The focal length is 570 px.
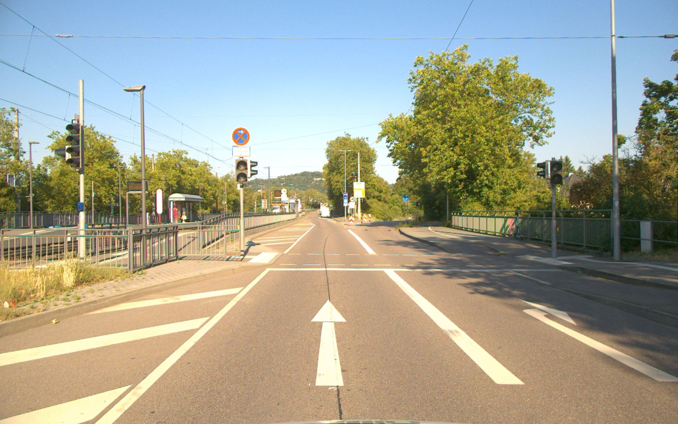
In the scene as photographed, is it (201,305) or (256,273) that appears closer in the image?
(201,305)

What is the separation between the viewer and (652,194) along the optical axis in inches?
710

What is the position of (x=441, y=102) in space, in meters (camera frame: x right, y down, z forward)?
(8.17, -8.52, 48.01)

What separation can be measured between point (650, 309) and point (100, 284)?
948cm

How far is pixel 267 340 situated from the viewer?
22.7ft

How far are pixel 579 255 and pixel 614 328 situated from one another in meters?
11.9

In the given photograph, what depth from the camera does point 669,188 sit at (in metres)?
18.6

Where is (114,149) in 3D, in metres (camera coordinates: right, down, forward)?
(-28.81, -7.06, 71.27)

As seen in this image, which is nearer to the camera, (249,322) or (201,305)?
(249,322)

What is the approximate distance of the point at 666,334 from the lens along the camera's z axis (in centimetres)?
733

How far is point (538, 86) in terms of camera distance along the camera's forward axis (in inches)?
1777

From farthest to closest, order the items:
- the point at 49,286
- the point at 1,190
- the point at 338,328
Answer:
the point at 1,190
the point at 49,286
the point at 338,328

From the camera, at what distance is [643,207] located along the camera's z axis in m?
17.7

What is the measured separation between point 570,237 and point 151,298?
16.7 m

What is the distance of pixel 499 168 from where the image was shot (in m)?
44.8

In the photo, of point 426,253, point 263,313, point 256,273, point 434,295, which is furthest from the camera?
point 426,253

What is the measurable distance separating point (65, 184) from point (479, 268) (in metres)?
65.2

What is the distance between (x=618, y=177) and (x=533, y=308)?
32.9 ft

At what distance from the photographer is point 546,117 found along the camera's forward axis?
4487cm

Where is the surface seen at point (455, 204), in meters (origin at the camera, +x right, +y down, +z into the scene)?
(11.01, -0.42, 56.70)

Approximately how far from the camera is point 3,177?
5383cm

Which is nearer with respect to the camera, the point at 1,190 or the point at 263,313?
the point at 263,313

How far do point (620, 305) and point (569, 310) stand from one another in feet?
3.55
